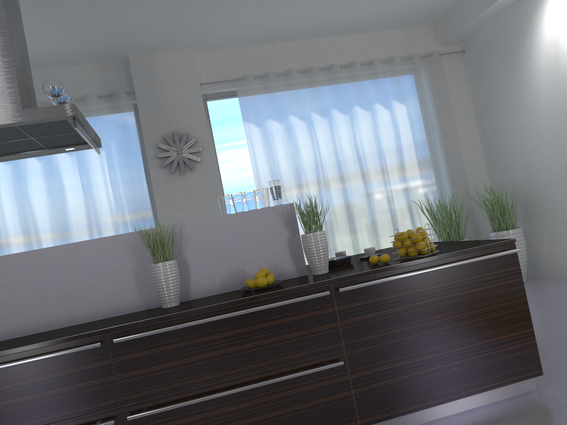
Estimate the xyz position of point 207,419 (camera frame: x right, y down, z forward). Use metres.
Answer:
(-0.36, 0.98, 2.33)

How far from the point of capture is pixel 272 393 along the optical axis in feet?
7.88

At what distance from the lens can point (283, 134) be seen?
6.03 meters

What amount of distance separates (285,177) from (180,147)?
1.31 metres

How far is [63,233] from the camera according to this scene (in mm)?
5470

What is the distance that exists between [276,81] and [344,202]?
1716 mm

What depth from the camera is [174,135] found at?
5660 millimetres

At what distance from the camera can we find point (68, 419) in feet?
7.28

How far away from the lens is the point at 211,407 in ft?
7.67

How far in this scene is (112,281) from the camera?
2.74 metres

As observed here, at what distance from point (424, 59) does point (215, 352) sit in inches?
216

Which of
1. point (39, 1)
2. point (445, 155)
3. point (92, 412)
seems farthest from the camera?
point (445, 155)

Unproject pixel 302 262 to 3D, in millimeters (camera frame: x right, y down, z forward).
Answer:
(115, 299, 2965)

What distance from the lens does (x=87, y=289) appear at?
2713 millimetres

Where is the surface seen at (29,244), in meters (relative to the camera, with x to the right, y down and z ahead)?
(-2.78, 0.36, 5.38)

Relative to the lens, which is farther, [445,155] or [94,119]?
[445,155]

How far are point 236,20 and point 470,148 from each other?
3.52 metres

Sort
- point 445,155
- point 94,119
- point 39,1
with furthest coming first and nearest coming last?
point 445,155 > point 94,119 > point 39,1

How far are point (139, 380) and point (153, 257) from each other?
0.65 metres

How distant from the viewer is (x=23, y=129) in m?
2.96

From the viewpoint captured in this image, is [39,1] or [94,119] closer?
[39,1]

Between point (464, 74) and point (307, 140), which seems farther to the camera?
point (464, 74)

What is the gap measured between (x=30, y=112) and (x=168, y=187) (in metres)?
2.89
